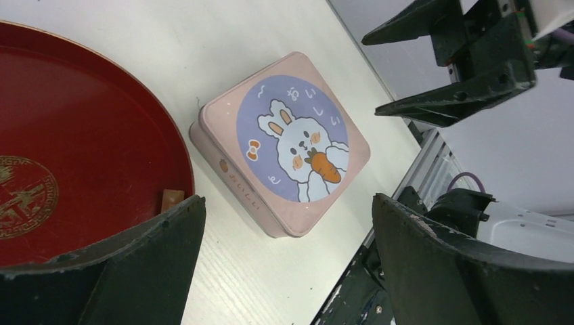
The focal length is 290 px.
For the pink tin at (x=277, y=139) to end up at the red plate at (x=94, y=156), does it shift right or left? left
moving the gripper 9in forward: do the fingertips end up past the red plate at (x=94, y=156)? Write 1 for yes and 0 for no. 1
